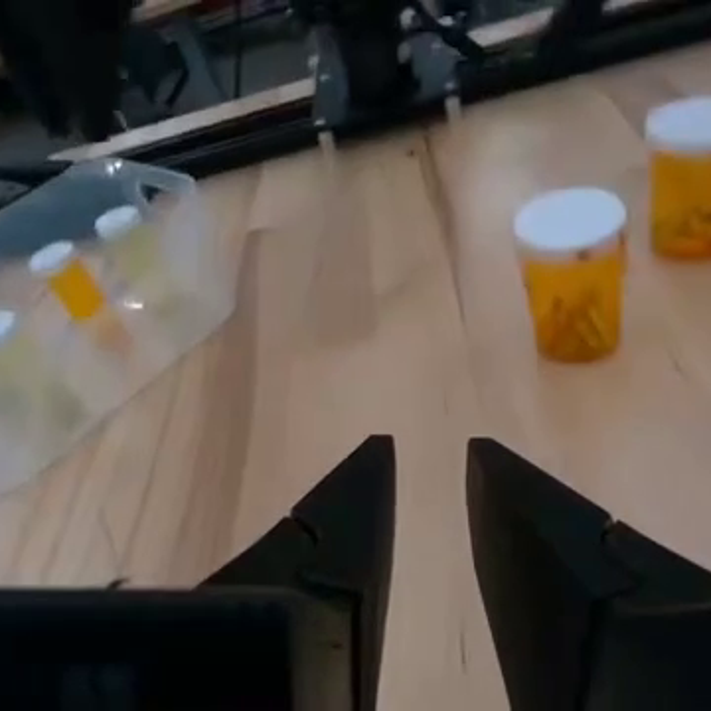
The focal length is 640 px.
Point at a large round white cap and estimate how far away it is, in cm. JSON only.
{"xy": [52, 257], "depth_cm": 36.5}
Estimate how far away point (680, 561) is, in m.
0.07
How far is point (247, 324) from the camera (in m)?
0.39
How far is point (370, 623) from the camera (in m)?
0.07
